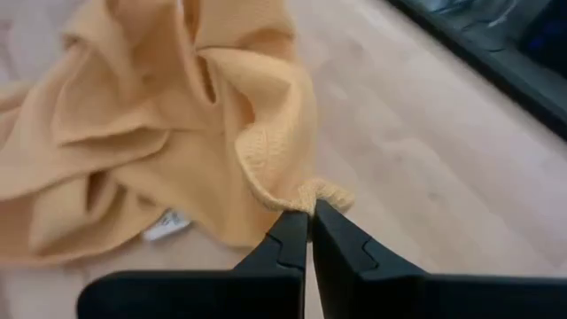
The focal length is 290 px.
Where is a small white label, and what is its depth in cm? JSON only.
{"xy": [164, 225], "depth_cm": 23.3}
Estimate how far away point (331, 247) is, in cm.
7.5
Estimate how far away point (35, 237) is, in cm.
20.7
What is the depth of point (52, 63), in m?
0.315
